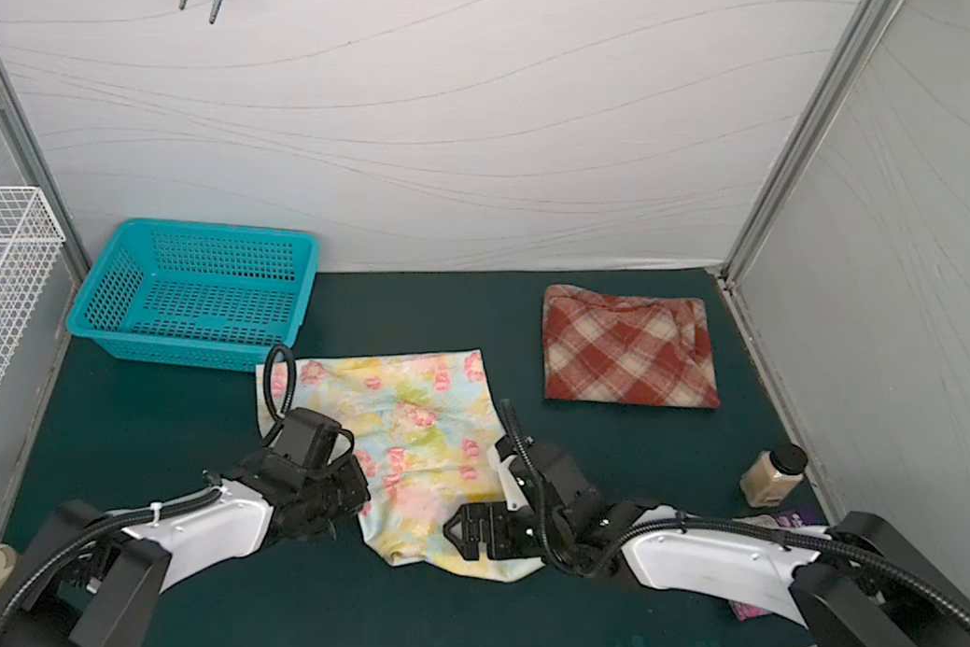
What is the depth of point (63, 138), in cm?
105.3
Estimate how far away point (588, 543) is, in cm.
66.4
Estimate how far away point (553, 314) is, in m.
1.134
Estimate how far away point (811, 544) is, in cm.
50.1
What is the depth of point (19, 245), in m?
0.729
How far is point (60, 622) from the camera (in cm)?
45.7
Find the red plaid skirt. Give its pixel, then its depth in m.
(625, 350), 1.099 m
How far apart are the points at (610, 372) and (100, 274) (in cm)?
82.9
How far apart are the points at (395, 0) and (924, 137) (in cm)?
70.0
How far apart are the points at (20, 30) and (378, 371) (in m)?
0.692
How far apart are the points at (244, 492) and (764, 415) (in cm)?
84.1
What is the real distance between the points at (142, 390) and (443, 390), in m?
0.497
